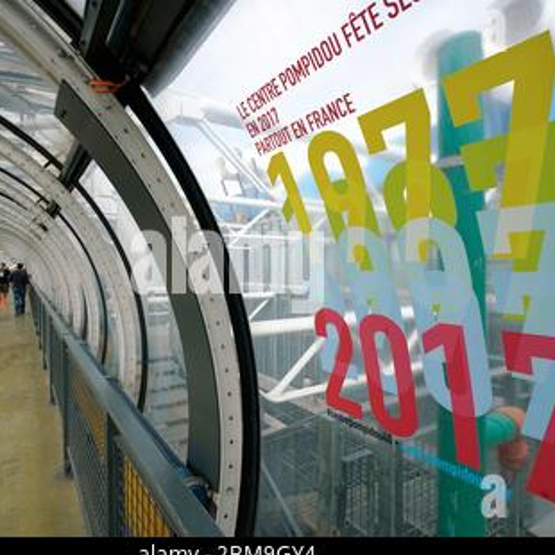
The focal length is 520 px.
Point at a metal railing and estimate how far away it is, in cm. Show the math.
Position in the image: (113, 446)
Opposite edges: (29, 289), (169, 536)
Size in pixels = sqrt((169 - 29)^2 + (536 - 289)^2) = 284 px
Real size ≈ 159.6 cm
Distance = focal length * real size / size in pixels = 520 * 159.6 / 284 = 292.2 cm
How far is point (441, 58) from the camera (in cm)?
173.8
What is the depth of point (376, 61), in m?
1.881
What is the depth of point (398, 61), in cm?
186.2
